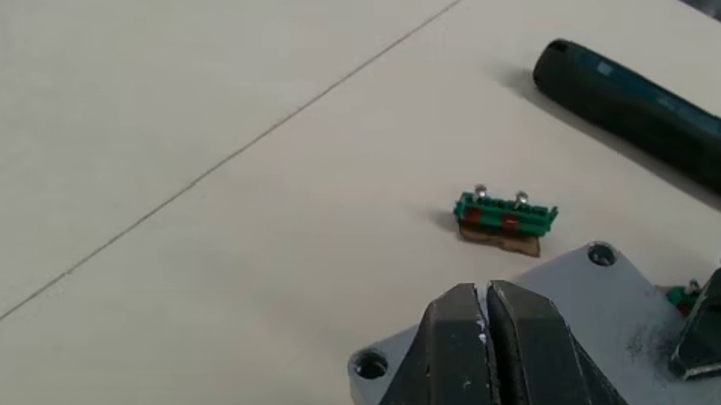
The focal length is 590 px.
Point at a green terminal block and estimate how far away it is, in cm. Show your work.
Position in the image: (518, 217)
Opposite edges: (456, 204), (554, 219)
Span in the image = √((554 - 456)² + (219 - 204)²) = 99 px
Real span ≈ 4.8 cm
Distance from the camera = focal length · real span / span in the image = 590 · 4.8 / 99 = 28.6 cm
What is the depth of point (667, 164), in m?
0.376
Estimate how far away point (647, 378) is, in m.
0.133
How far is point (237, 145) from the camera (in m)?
0.282
